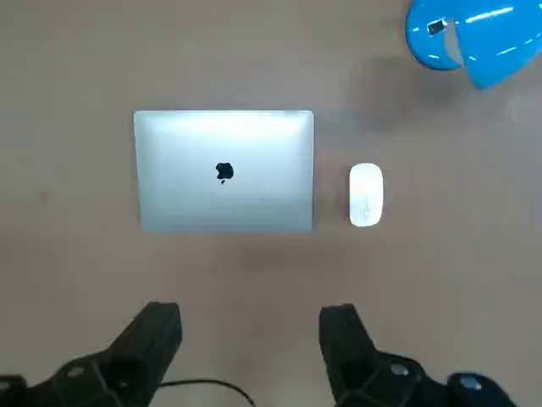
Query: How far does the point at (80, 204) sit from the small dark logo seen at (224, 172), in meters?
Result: 0.268 meters
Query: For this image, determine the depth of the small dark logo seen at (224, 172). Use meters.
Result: 0.570 meters
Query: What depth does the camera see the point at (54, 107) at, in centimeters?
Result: 55.5 centimeters
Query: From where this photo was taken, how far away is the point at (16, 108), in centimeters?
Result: 55.4 centimeters
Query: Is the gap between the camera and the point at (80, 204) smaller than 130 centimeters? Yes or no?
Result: yes
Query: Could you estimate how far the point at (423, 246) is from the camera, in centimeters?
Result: 60.6 centimeters
